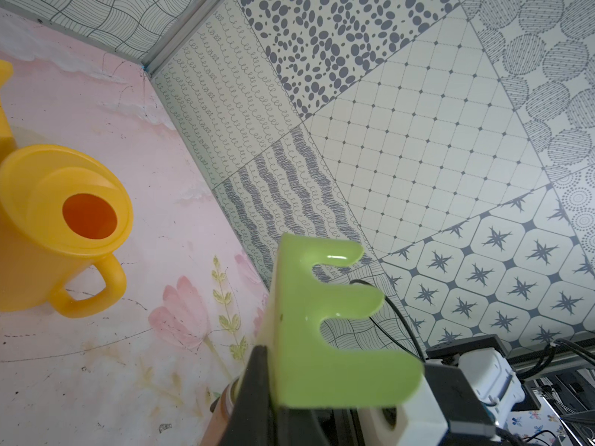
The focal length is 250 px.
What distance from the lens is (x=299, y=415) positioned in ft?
0.209

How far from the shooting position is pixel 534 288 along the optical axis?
58.4cm

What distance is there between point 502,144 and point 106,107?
0.742m

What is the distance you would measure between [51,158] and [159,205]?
0.253m

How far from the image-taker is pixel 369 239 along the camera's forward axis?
0.623 meters

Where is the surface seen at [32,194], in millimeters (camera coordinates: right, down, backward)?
(-184, -18, -153)

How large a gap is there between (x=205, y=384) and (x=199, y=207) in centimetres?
31.3

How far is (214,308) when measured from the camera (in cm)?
43.3

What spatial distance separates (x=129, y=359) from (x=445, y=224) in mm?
617

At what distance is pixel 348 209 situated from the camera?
61.4 centimetres

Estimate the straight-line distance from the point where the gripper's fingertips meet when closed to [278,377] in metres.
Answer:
0.026

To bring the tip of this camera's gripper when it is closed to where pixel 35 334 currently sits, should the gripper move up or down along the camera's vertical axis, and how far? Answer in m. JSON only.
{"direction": "down", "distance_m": 0.050}

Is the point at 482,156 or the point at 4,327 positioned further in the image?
the point at 482,156

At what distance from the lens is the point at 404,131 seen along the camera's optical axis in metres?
0.552

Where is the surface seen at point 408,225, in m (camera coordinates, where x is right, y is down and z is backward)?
(0.245, 0.005, -0.598)

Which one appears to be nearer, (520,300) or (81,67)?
(81,67)

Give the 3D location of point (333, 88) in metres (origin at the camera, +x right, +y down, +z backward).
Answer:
(0.075, -0.279, -0.558)

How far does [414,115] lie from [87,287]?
619 millimetres

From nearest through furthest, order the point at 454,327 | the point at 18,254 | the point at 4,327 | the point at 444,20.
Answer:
the point at 18,254 < the point at 4,327 < the point at 444,20 < the point at 454,327

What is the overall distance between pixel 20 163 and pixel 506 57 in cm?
70.7

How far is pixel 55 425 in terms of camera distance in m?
0.202

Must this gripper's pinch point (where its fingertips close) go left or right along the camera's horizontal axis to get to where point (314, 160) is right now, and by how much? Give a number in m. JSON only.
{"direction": "right", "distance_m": 0.048}

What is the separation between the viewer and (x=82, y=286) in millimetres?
262

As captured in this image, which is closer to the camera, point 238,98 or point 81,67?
point 81,67

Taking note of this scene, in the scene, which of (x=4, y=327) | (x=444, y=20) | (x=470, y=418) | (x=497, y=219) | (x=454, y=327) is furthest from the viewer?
(x=454, y=327)

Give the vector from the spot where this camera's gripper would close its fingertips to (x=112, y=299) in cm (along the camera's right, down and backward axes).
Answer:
(-15.4, 1.6, -11.1)

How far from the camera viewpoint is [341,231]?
24.82 inches
